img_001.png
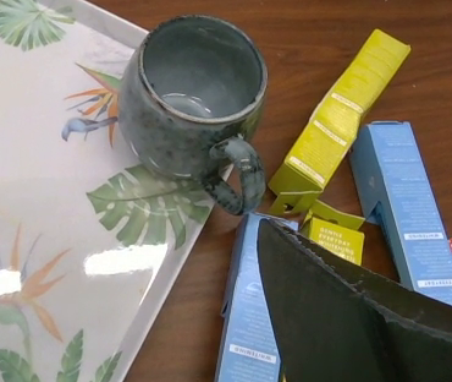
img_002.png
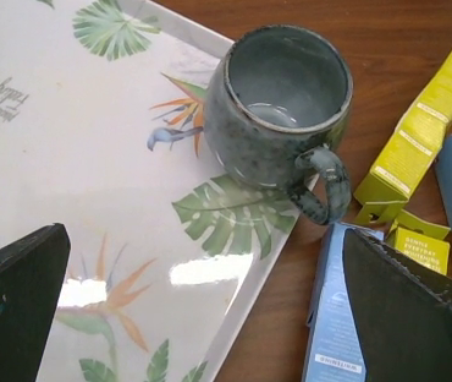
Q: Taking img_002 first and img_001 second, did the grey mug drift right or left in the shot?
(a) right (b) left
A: b
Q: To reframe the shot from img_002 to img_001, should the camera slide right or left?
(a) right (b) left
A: a
